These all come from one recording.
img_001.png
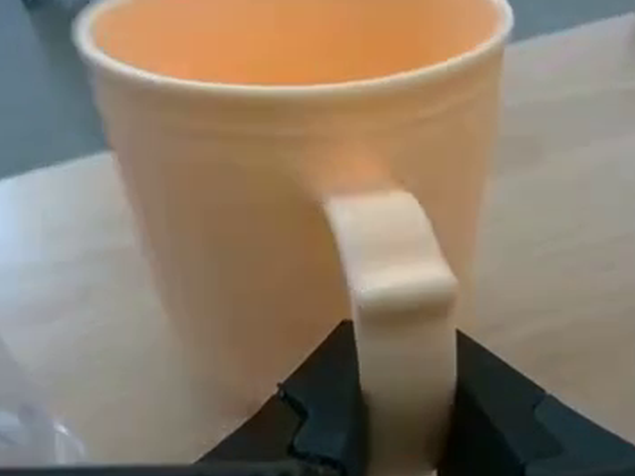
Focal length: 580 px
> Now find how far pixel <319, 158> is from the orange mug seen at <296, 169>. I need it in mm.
4
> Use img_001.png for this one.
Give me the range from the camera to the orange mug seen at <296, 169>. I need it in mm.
96
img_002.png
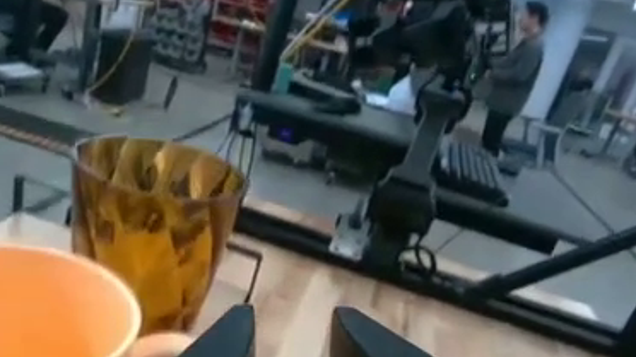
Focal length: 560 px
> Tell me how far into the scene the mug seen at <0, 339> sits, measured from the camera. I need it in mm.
196
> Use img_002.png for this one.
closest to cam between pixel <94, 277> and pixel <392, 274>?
pixel <94, 277>
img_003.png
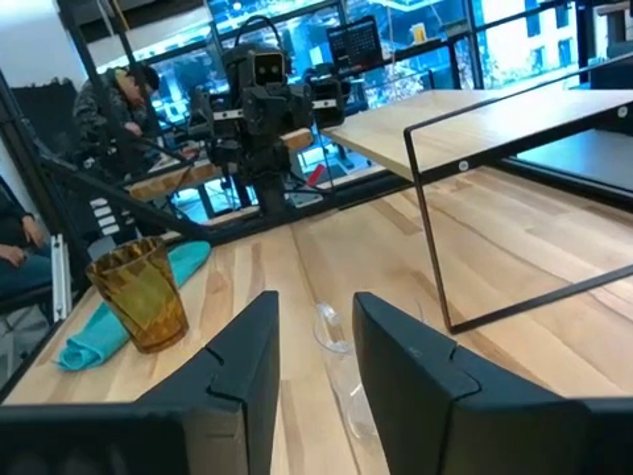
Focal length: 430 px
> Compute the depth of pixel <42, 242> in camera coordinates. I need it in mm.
723
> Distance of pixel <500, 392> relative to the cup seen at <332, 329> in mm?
373
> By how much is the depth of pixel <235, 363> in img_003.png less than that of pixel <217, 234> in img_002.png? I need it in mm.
221
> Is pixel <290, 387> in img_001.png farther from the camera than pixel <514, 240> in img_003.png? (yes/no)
No
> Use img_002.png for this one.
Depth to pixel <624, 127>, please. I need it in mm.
5178
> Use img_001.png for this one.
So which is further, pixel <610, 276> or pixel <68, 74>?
pixel <68, 74>
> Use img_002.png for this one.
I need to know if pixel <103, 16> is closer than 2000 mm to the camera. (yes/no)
No
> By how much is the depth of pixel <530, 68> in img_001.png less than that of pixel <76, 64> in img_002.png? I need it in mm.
3626
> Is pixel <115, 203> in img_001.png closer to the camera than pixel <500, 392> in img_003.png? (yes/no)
No
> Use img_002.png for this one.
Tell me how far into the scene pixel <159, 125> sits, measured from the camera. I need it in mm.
3700
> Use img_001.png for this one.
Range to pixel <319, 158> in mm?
95
